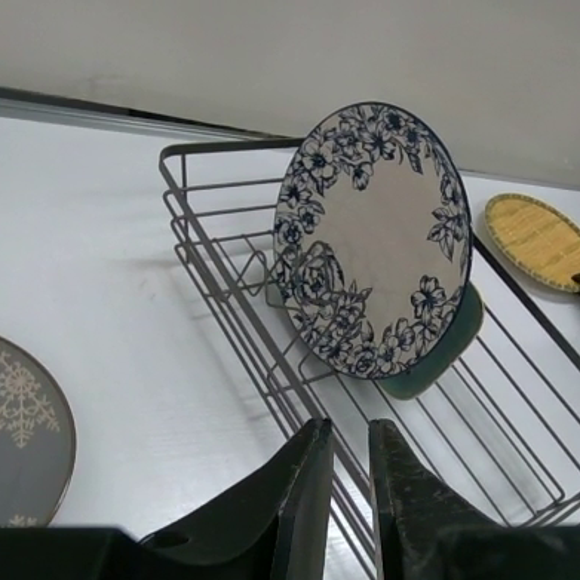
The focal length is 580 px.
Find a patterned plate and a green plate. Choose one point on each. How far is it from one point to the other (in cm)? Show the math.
Patterned plate: at (371, 218), depth ≈ 46.2 cm
Green plate: at (404, 386), depth ≈ 47.2 cm
Difference across the image ≈ 13.6 cm
Depth difference = 47.2 − 46.2 = 1.0 cm
Distance = √(difference across the image² + depth difference²) = √(13.6² + 1.0²) = 13.6 cm
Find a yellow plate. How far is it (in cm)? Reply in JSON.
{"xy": [546, 245], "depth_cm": 77.9}
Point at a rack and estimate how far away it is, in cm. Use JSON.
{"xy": [503, 429], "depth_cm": 56.4}
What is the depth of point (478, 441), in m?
0.544
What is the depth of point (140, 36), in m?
0.591
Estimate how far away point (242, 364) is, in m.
0.495
